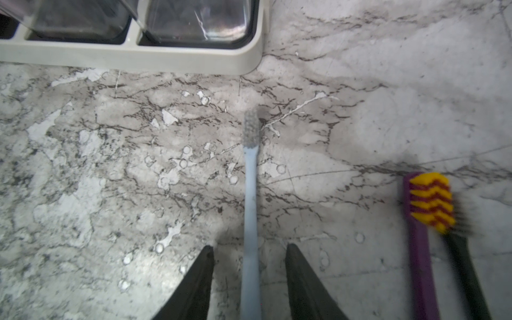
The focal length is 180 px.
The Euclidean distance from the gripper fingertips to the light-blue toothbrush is 1.8 cm.
